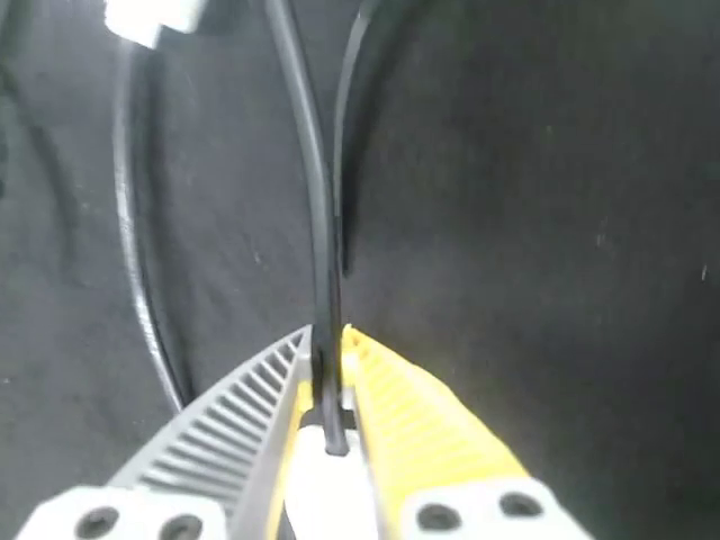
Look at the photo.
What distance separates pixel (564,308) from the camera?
around 15.8 centimeters
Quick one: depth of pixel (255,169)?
around 15.8 centimeters
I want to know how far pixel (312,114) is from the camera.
around 11.6 centimeters
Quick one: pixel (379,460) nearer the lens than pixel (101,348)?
yep
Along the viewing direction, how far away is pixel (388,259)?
around 16.0 centimeters
